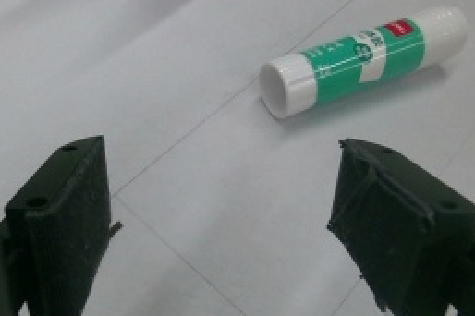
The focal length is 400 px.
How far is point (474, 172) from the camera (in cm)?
17.1
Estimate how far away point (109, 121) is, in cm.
18.1
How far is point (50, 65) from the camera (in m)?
0.197
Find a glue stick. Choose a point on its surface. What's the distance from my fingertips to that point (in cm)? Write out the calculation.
Where the fingertips would meet: pixel (213, 187), depth ≈ 10.8 cm
Glue stick: pixel (309, 78), depth ≈ 16.5 cm
Forward = object depth − fingertip depth = 16.5 − 10.8 = 5.7 cm
Right of the fingertips ≈ 4.2 cm
Down from the fingertips ≈ -4.8 cm
Distance = √(forward² + right² + down²) = √(5.7² + 4.2² + (-4.8)²) = 8.6 cm
